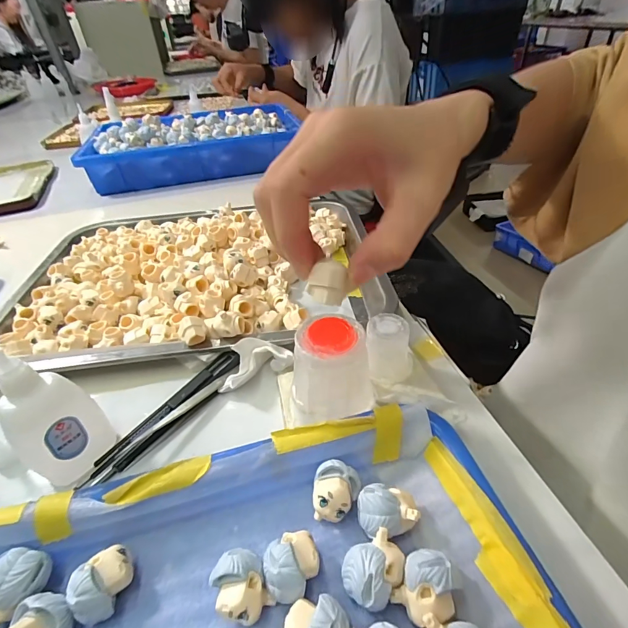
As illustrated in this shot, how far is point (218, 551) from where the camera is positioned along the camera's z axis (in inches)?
7.23

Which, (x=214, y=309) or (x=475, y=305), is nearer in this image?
(x=214, y=309)

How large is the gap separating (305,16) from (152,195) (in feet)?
1.821

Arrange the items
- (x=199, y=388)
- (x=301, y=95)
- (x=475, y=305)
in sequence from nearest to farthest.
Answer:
(x=199, y=388) → (x=475, y=305) → (x=301, y=95)

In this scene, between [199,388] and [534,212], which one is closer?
[199,388]

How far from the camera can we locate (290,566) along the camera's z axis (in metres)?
0.157

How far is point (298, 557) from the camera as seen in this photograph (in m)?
0.163

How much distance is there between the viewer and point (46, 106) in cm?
123.7

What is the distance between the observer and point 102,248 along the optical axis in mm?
415

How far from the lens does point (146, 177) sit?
0.595m

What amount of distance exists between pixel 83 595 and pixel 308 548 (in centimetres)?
9.6

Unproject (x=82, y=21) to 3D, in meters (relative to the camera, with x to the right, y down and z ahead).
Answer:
(-0.951, -1.200, 1.510)

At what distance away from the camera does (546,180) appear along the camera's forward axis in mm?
305

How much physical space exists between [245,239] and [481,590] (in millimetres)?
327

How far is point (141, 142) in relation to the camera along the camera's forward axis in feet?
1.945

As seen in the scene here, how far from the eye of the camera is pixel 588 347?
0.239m

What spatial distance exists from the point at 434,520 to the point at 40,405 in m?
0.212

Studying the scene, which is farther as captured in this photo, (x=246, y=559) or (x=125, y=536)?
(x=125, y=536)

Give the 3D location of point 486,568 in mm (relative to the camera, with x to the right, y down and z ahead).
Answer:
(75, 110, 159)

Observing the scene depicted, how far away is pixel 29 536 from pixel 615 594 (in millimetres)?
273

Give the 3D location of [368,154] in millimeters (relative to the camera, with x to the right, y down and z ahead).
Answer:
(24, -69, 159)

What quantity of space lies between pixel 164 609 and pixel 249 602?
46mm

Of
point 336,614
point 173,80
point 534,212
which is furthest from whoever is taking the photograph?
point 173,80
